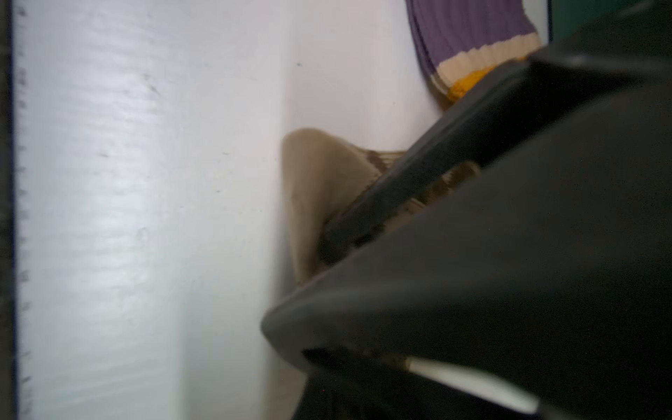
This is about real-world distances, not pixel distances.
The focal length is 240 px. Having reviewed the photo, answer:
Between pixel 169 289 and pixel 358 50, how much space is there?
0.116 m

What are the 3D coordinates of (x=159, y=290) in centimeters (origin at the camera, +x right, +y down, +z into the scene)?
(-6.3, 2.8, 8.0)

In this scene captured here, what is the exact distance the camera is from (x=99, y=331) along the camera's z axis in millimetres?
74

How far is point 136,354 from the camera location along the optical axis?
0.257ft

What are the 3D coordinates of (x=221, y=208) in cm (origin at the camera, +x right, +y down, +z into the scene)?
(-4.5, 0.2, 8.6)

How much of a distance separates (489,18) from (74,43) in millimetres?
173

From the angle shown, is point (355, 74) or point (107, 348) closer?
point (107, 348)

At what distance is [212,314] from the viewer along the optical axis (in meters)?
0.087

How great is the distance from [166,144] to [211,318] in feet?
0.196

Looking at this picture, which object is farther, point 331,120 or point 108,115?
point 331,120

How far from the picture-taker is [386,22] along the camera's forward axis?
0.362 feet

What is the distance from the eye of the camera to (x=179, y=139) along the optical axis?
0.079 m

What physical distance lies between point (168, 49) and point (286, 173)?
0.172 feet

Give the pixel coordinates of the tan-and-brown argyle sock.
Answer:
[315, 182]

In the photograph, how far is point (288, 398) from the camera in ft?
0.337

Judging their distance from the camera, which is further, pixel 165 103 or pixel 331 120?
pixel 331 120

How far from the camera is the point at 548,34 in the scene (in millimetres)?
170

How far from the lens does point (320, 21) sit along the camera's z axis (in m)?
0.097
